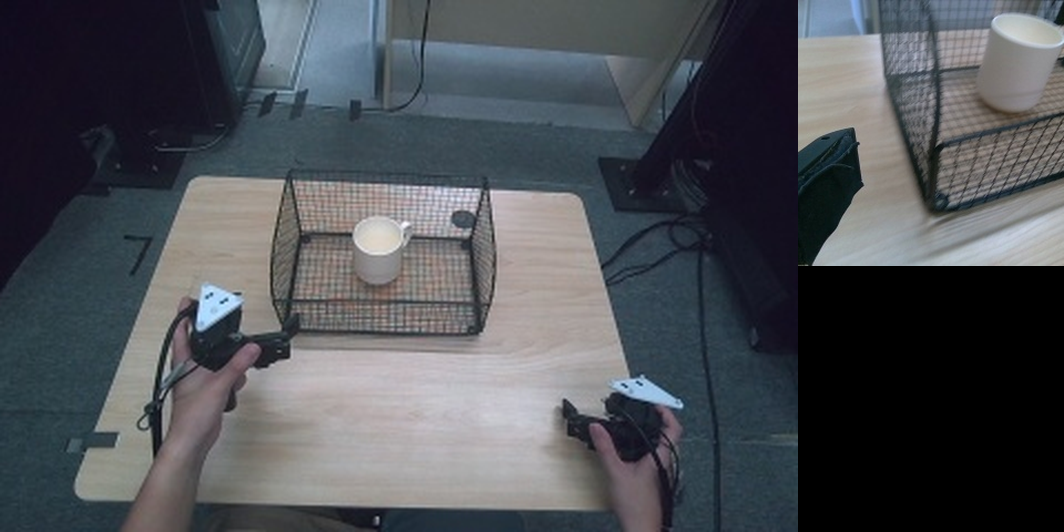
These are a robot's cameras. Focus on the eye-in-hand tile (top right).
[request] Would the mug at (x=1018, y=61) make it through a 52mm-wide passage? Write 1 for yes and 0 for no.
[reply] 0
[request] What length does the mug at (x=1018, y=61) have?
[reply] 119mm
[request] What's the camera's distance to the mug at (x=1018, y=61)?
[reply] 242mm
